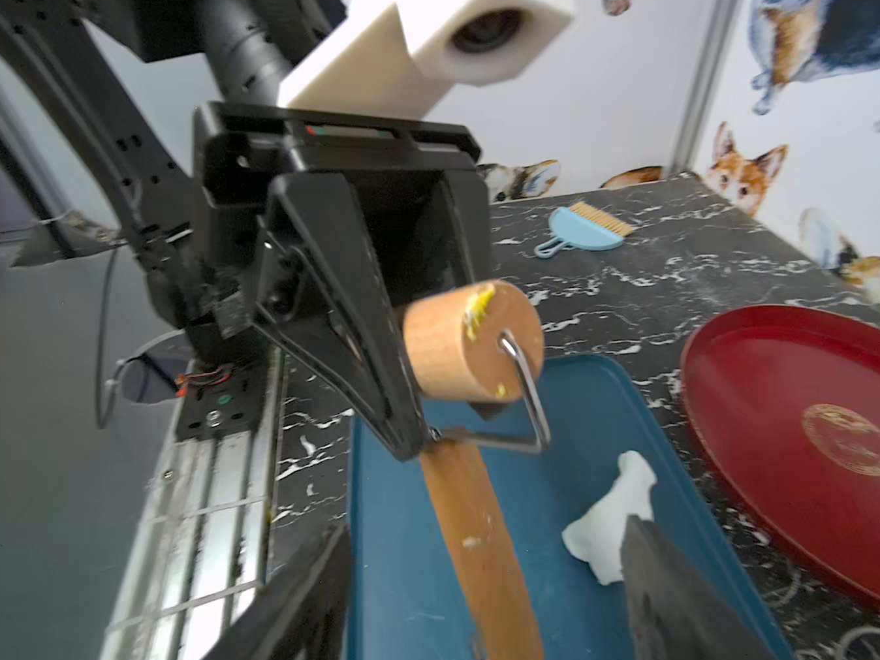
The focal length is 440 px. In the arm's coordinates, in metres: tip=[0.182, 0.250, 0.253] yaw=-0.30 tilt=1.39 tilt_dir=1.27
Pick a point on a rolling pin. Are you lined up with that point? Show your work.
Rolling pin: at (457, 322)
Where the gripper would land if lowered straight down: below the image
Error right in the image: about -0.010 m
Error up in the image: about 0.046 m
Image right, in the arm's axes = (cos(yaw), sin(yaw)) = (cos(-0.30), sin(-0.30)) = (0.955, -0.296)
Image up, in the arm's axes = (-sin(yaw), cos(yaw)) = (0.296, 0.955)
Move = error right * image right + error up * image up = -0.010 * (0.955, -0.296) + 0.046 * (0.296, 0.955) = (0.004, 0.047) m
Target = tip + move = (0.182, 0.250) + (0.004, 0.047) = (0.186, 0.297) m
Distance to move = sqrt(0.004^2 + 0.047^2) = 0.047 m
Lined up (within 0.02 m)? 0.047 >= 0.02, so no
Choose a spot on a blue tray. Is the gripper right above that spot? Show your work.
Blue tray: at (409, 623)
Where the gripper would land if lowered straight down: below the image
Error right in the image: about -0.048 m
Error up in the image: about 0.063 m
Image right, in the arm's axes = (cos(yaw), sin(yaw)) = (cos(-0.30), sin(-0.30)) = (0.955, -0.296)
Image up, in the arm's axes = (-sin(yaw), cos(yaw)) = (0.296, 0.955)
Move = error right * image right + error up * image up = -0.048 * (0.955, -0.296) + 0.063 * (0.296, 0.955) = (-0.027, 0.074) m
Target = tip + move = (0.182, 0.250) + (-0.027, 0.074) = (0.155, 0.324) m
Distance to move = sqrt((-0.027)^2 + 0.074^2) = 0.079 m
Lined up (within 0.02 m)? 0.079 >= 0.02, so no
